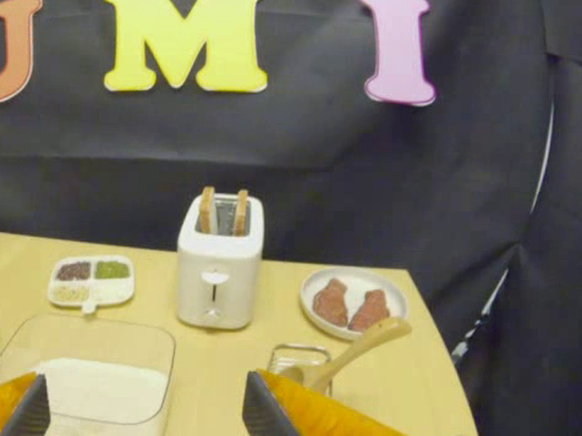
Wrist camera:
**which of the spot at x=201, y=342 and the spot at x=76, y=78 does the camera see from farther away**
spot at x=76, y=78

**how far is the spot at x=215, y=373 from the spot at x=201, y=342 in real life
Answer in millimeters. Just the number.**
72

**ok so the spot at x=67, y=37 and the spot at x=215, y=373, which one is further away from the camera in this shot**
spot at x=67, y=37

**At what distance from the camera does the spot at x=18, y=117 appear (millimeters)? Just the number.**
719

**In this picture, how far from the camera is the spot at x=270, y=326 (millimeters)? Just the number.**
631

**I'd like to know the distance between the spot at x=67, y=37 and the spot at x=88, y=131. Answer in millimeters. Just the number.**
258

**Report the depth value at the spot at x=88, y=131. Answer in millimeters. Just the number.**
773

